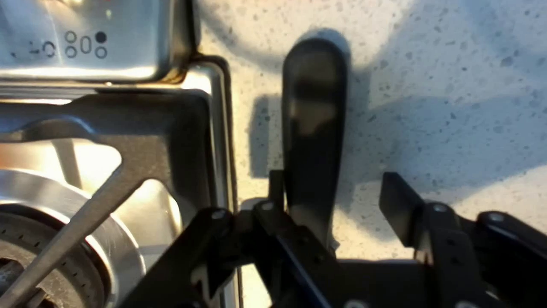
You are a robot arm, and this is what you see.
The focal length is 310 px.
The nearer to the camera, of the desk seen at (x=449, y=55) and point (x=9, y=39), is point (x=9, y=39).
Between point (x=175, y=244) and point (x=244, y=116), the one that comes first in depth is point (x=175, y=244).
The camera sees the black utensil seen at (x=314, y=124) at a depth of 14.7 centimetres.
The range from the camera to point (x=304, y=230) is 10.1 centimetres.
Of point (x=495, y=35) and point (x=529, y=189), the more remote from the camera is point (x=529, y=189).
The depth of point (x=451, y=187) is 17.6 centimetres.
